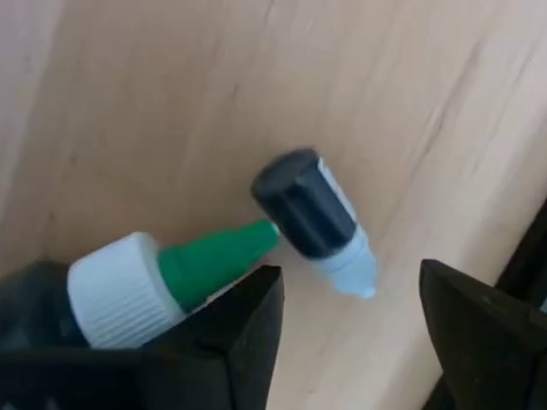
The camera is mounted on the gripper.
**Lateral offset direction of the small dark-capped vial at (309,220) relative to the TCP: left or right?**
left

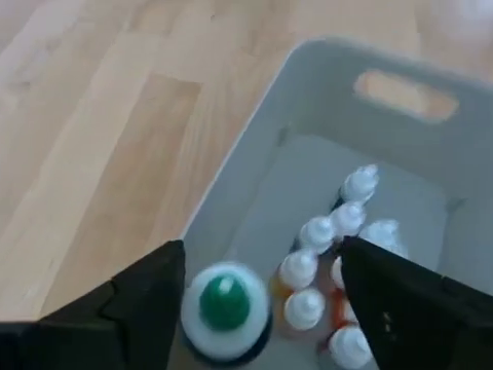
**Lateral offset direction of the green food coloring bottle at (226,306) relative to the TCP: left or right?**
left

